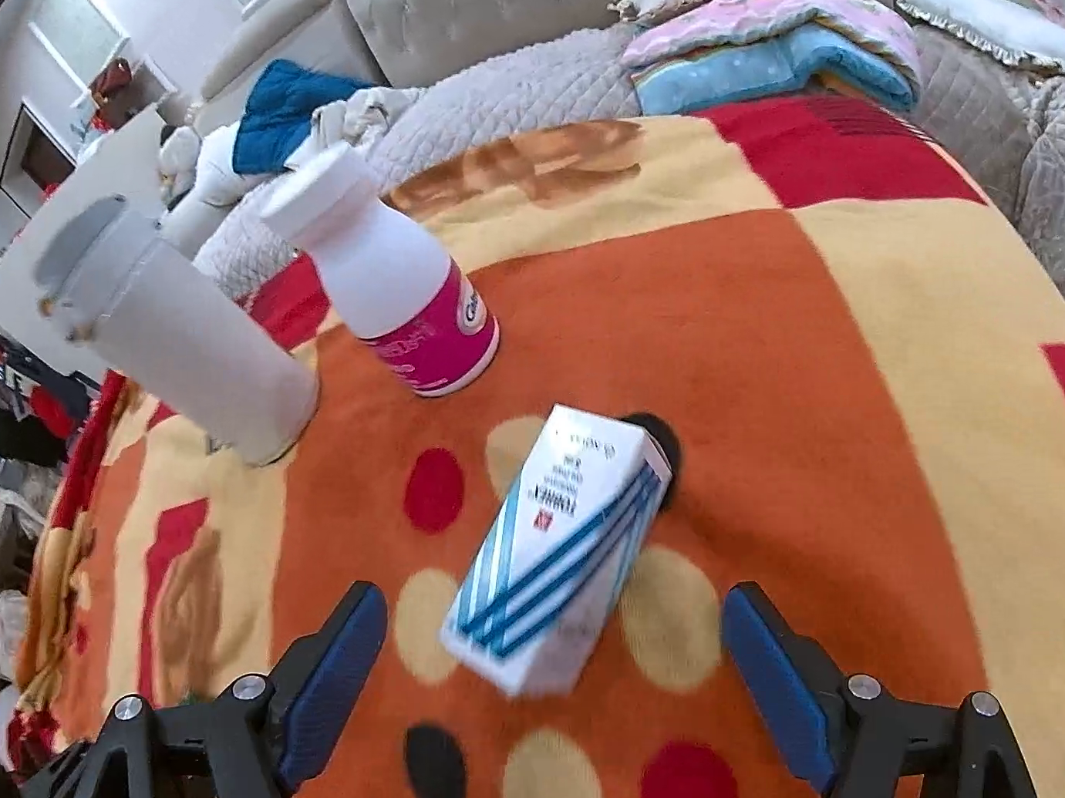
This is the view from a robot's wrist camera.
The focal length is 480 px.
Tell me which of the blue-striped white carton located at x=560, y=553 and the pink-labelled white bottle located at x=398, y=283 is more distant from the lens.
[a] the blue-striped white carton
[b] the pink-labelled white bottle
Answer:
b
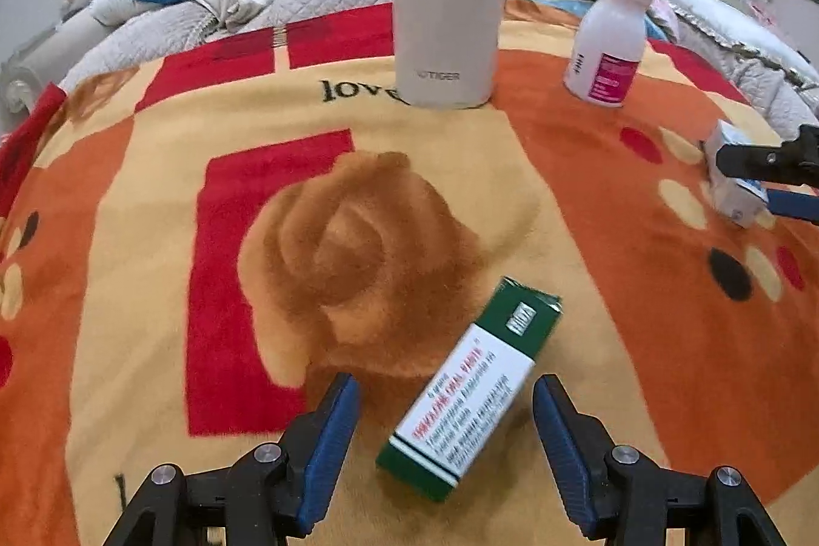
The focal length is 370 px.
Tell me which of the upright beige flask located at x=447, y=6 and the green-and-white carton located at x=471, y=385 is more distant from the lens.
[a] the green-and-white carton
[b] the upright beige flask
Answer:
b
